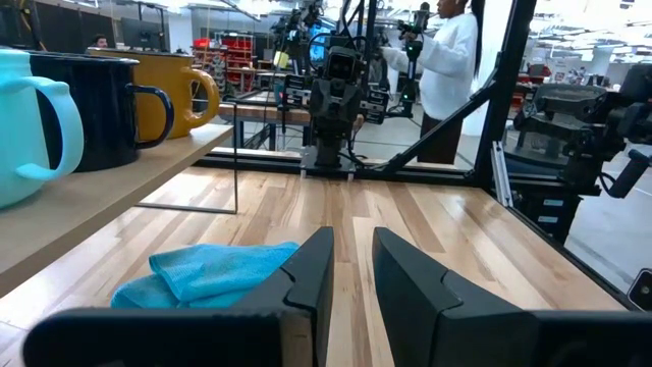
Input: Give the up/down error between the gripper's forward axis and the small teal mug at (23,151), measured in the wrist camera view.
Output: 0.4 inches up
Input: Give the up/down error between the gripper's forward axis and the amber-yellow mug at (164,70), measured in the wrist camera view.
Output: 2.0 inches up
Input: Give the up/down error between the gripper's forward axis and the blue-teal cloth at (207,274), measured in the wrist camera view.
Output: 5.4 inches down
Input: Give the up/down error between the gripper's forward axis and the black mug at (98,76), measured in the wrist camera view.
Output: 1.9 inches up
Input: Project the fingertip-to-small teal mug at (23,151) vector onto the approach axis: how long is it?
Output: 3.5 inches
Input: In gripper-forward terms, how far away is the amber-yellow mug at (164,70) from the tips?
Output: 11.1 inches
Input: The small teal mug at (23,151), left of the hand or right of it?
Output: Left
